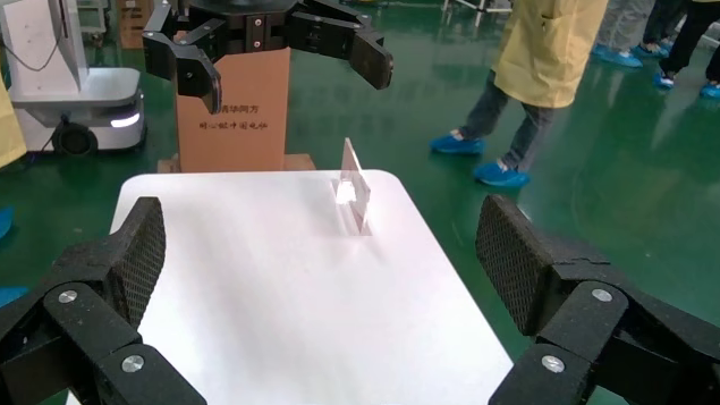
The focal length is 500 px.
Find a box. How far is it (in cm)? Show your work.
Location: (234, 141)
Opposite edges: (176, 111), (287, 109)
Size in pixels = sqrt((287 - 176)^2 + (111 - 109)^2) = 111 px
Physical size: about 35.6 cm
Distance = focal length * physical size / size in pixels = 500 * 35.6 / 111 = 160.4 cm
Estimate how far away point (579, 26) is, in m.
1.777
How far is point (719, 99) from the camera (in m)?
3.163
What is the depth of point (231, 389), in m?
0.615
